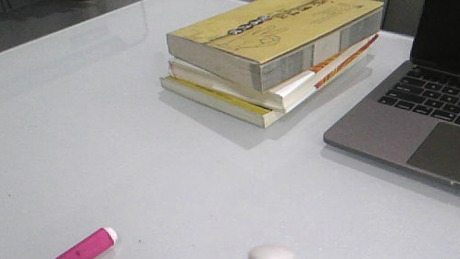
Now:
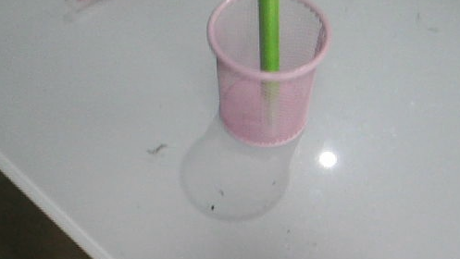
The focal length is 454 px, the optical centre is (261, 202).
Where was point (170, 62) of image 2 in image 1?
out of view
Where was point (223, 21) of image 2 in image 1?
out of view
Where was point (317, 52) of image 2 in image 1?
out of view
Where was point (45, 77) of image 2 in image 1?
out of view
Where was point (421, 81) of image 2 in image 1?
out of view
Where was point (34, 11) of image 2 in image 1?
out of view
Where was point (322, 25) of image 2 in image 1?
out of view
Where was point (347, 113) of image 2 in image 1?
out of view
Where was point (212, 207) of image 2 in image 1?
out of view
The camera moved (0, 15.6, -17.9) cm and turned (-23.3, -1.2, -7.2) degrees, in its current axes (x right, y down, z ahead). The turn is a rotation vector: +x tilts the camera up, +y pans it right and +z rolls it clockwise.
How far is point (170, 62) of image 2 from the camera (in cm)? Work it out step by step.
In image 1: out of view, so can't triangulate
Depth by eye: about 44.1 cm
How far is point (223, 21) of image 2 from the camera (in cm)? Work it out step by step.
In image 1: out of view, so can't triangulate
Depth by eye: about 34.5 cm
